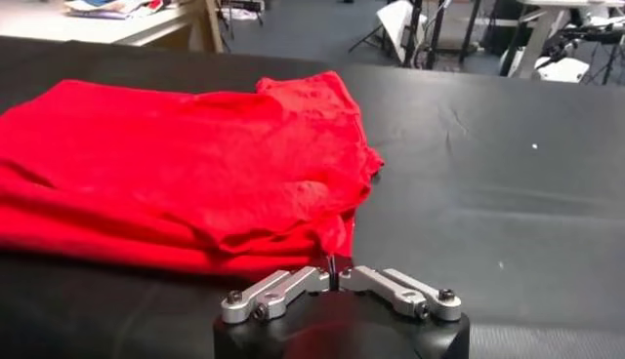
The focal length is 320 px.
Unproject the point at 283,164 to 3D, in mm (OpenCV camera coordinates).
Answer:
(-31, -20, 324)

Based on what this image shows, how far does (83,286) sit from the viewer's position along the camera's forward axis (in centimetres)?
24.9

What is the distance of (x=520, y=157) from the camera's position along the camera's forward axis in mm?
387

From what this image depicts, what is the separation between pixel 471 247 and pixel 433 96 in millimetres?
315

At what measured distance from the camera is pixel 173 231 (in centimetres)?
24.6

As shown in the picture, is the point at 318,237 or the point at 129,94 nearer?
the point at 318,237

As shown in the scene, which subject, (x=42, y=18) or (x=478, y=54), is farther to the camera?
(x=478, y=54)

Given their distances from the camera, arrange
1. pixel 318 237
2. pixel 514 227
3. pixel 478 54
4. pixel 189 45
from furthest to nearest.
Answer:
pixel 478 54 → pixel 189 45 → pixel 514 227 → pixel 318 237

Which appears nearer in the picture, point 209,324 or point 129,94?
point 209,324

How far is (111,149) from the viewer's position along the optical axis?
346mm

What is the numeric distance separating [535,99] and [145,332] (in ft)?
1.982

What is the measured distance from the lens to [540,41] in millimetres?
1388

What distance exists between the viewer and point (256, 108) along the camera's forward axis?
41.7 centimetres

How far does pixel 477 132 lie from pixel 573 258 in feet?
0.688

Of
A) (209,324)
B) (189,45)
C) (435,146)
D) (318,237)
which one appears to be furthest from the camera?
(189,45)

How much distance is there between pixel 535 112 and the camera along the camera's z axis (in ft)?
1.563

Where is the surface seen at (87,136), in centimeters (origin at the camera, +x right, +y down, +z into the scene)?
(-26.3, -5.6, 36.8)

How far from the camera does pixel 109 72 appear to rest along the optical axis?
1.948ft

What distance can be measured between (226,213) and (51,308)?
0.143m

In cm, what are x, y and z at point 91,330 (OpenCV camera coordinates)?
(-15.6, 10.2, 22.2)

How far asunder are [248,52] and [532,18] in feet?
8.514

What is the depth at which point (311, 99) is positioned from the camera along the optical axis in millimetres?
437

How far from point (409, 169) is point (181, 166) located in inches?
9.74
